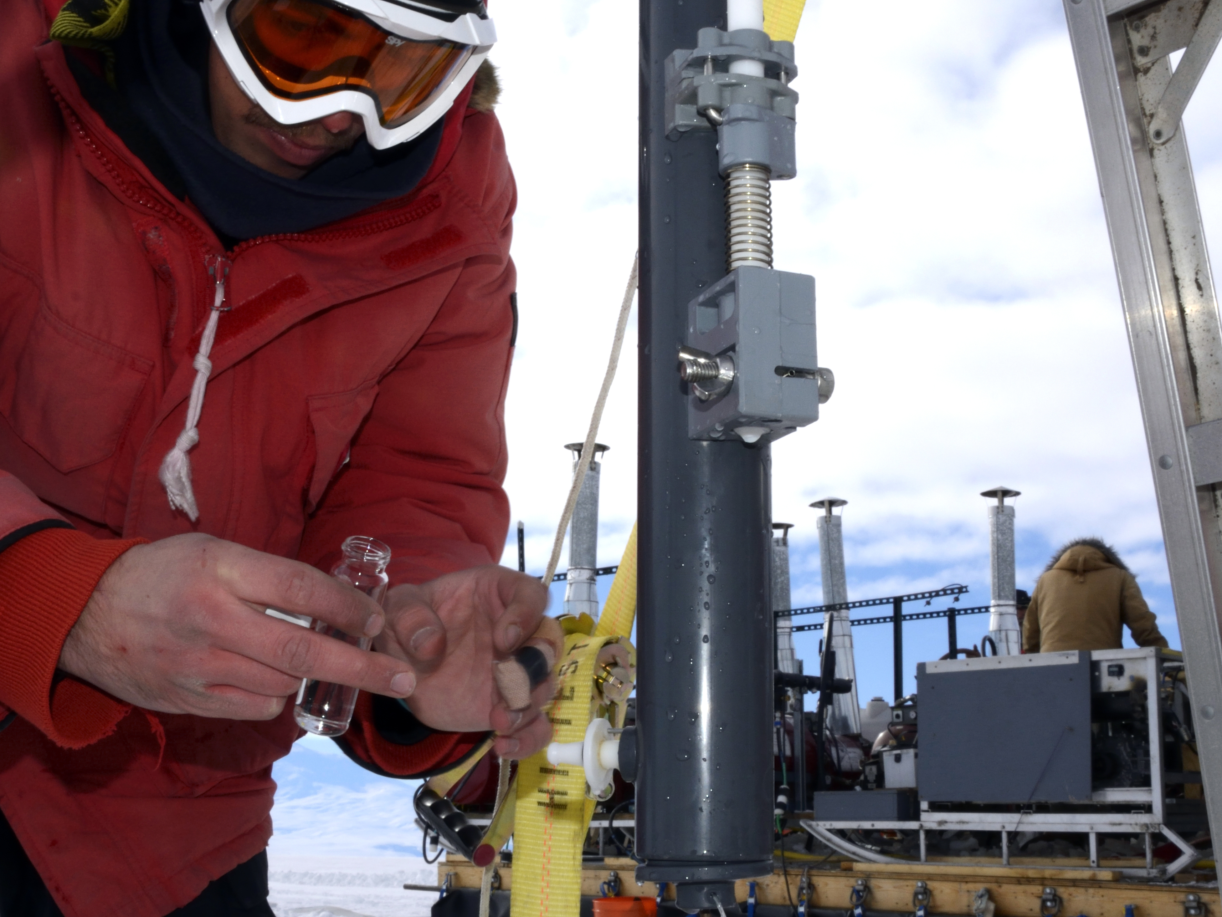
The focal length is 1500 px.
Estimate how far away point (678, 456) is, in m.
1.29
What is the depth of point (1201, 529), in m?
1.63
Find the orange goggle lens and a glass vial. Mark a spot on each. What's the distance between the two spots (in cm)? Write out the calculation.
Orange goggle lens: at (333, 49), depth ≈ 119.9 cm
Glass vial: at (323, 692), depth ≈ 109.3 cm
Gap across the image ≈ 49.6 cm
Depth gap = 119.9 − 109.3 = 10.6 cm
Straight-line distance = √(gap across the image² + depth gap²) = √(49.6² + 10.6²) = 50.7 cm
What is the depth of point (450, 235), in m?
1.37
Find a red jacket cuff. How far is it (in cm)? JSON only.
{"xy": [27, 635], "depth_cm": 91.4}
